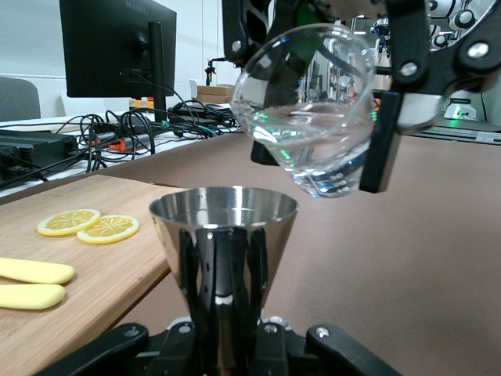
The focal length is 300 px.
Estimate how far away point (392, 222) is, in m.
0.412
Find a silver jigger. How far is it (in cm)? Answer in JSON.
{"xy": [223, 235], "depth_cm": 7.8}
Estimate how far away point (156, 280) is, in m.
0.261
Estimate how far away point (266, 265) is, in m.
0.088
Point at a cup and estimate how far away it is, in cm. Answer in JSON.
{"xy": [301, 101], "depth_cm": 18.3}
